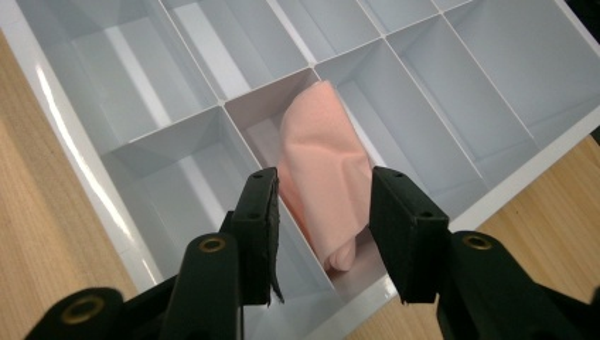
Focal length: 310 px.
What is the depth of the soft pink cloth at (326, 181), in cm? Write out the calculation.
Real span ≈ 8.3 cm
Endpoints: (290, 105), (355, 239)
Span in the image = √((355 - 290)² + (239 - 105)²) = 149 px
Depth = focal length × real span / span in the image = 310 × 8.3 / 149 = 17.3 cm
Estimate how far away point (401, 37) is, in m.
0.221
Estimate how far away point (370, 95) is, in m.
0.241
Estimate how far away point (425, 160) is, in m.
0.224
